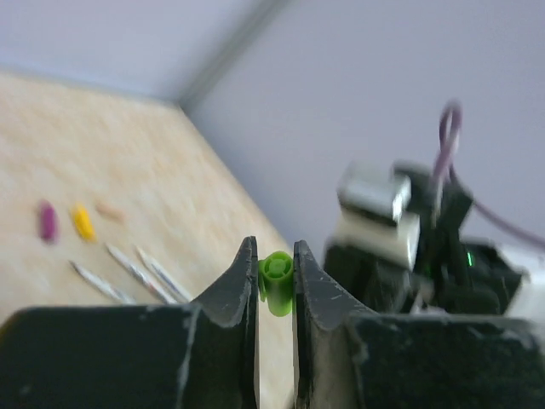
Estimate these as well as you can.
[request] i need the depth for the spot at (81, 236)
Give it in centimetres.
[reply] About 35.7 cm.
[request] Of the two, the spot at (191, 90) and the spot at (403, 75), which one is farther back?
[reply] The spot at (191, 90).
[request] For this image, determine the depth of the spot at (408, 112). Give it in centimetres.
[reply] About 68.0 cm.
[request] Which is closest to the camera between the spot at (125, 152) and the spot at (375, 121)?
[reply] The spot at (125, 152).
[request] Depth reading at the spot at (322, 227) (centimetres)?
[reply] About 77.2 cm.
